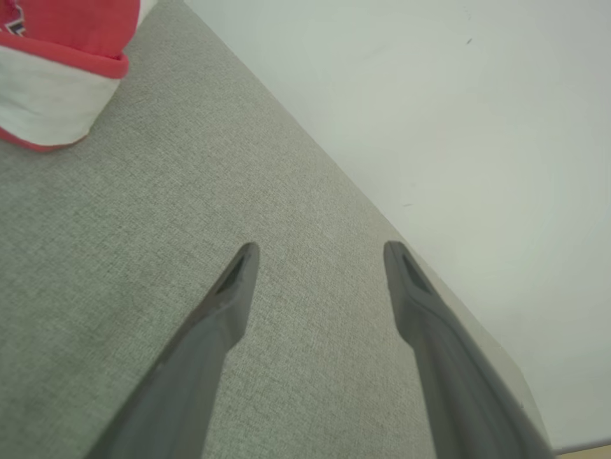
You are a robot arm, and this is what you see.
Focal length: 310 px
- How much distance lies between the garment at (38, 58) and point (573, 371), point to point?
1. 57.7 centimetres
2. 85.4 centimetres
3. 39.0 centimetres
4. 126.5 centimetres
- 4. 126.5 centimetres
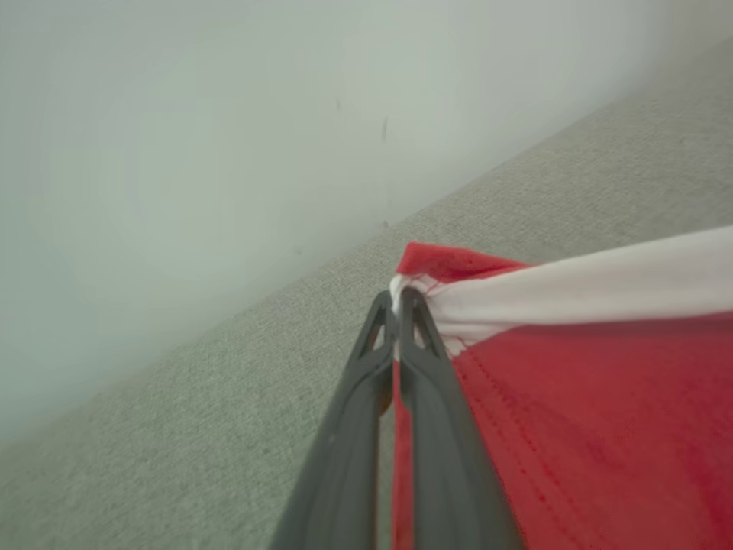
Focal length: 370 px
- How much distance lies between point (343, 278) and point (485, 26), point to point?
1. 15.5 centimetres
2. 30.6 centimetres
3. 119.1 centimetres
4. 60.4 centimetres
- 2. 30.6 centimetres
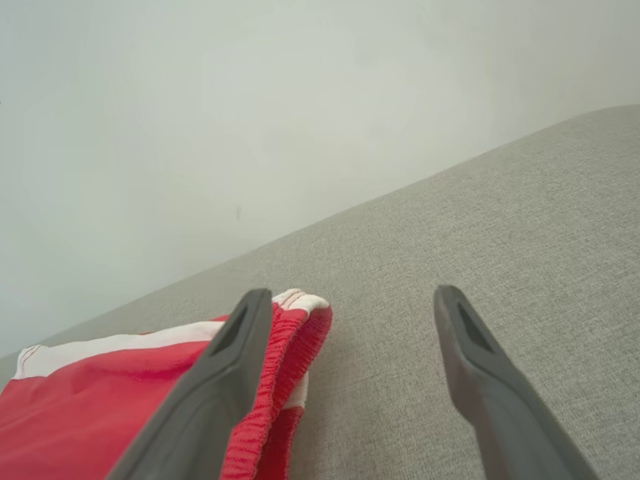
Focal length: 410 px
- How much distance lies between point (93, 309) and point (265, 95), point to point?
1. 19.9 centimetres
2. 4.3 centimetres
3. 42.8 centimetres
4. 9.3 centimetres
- 3. 42.8 centimetres
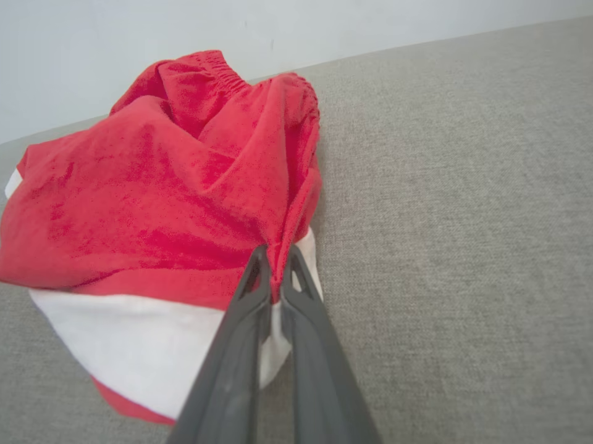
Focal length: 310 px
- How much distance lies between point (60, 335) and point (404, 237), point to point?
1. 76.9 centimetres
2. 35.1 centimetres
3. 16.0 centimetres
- 3. 16.0 centimetres
